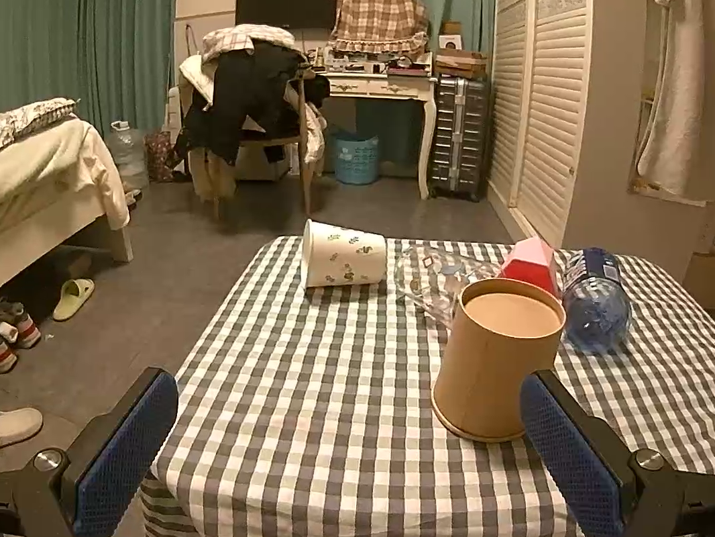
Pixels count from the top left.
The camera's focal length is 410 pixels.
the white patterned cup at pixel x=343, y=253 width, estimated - 0.057 metres
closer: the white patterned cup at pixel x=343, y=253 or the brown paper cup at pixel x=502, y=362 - The brown paper cup
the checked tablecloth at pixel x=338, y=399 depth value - 0.282 metres
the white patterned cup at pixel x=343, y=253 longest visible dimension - 0.085 metres
